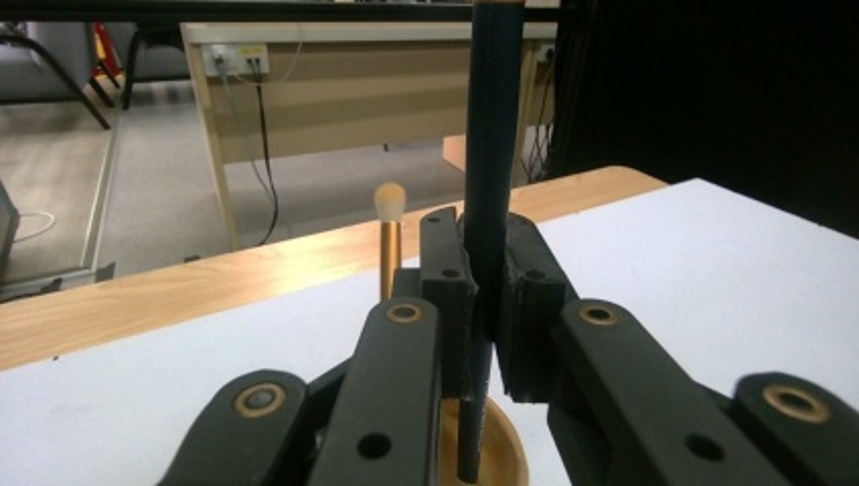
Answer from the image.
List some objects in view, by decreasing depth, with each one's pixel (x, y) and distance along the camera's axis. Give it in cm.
1. black chair: [146, 53]; 293.3 cm
2. black chair: [39, 61]; 234.0 cm
3. white power socket: [545, 53]; 167.0 cm
4. wooden desk: [327, 86]; 139.7 cm
5. white power socket: [236, 57]; 123.1 cm
6. white paper sheet: [732, 286]; 32.6 cm
7. wooden desk: [86, 316]; 29.4 cm
8. makeup brush: [389, 199]; 14.4 cm

